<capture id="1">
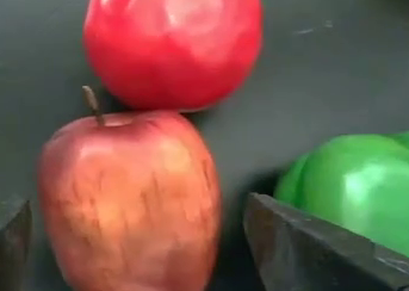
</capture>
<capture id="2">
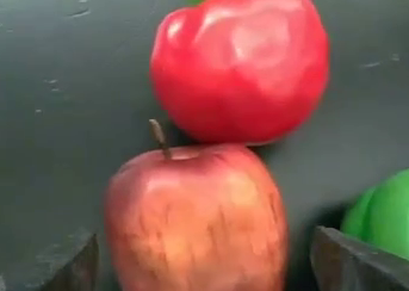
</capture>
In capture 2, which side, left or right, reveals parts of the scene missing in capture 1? Left
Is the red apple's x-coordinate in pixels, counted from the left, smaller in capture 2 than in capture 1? No
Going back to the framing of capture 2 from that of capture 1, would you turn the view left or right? Left
